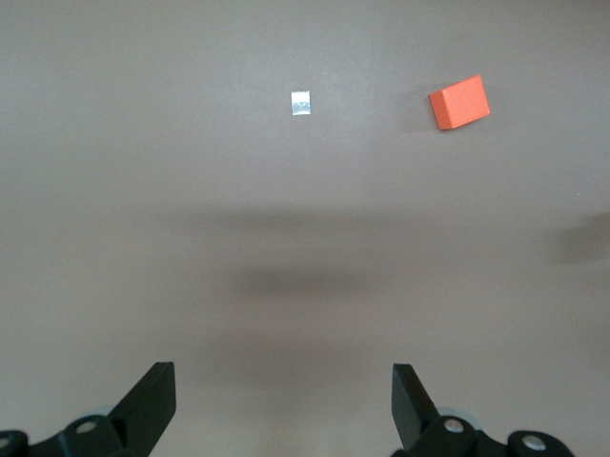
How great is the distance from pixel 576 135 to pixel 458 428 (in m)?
0.549

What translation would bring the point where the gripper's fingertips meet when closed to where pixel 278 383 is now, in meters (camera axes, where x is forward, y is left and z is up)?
(0.425, 0.036, -0.179)

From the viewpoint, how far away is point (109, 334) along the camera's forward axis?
56.9 cm

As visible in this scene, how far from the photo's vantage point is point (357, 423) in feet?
1.987

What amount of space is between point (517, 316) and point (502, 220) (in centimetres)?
15.6

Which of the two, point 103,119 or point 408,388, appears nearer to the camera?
point 408,388

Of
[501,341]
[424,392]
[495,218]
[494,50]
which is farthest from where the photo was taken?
[501,341]

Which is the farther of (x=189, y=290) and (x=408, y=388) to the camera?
(x=189, y=290)

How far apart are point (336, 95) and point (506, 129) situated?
0.236 metres

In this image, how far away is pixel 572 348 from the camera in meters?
0.575

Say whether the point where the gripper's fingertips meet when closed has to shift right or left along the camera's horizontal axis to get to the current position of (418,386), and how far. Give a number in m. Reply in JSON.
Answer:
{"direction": "right", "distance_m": 0.049}

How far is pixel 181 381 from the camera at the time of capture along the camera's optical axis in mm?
588

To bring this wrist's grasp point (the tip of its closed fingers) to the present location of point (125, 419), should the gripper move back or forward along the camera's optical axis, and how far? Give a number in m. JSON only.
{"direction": "back", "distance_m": 0.052}

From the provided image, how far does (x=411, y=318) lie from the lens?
563 mm

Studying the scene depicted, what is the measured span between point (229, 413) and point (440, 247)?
43.0 cm

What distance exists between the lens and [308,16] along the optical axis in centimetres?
46.9

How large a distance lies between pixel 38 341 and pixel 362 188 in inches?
21.72

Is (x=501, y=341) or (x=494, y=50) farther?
(x=501, y=341)

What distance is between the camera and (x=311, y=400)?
1.957 ft

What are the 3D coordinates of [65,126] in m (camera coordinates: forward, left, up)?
(0.499, 0.331, 0.145)

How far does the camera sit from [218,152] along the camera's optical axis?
507 mm

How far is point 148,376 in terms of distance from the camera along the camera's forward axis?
0.135m

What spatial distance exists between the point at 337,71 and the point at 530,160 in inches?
11.54

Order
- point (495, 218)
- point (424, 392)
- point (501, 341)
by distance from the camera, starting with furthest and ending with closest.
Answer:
point (501, 341) → point (495, 218) → point (424, 392)

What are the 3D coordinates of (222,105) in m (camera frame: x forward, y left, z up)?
(0.493, 0.114, 0.171)

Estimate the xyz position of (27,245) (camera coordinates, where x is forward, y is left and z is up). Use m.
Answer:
(0.537, 0.412, -0.018)

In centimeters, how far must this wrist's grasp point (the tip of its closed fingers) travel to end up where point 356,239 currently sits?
38.4
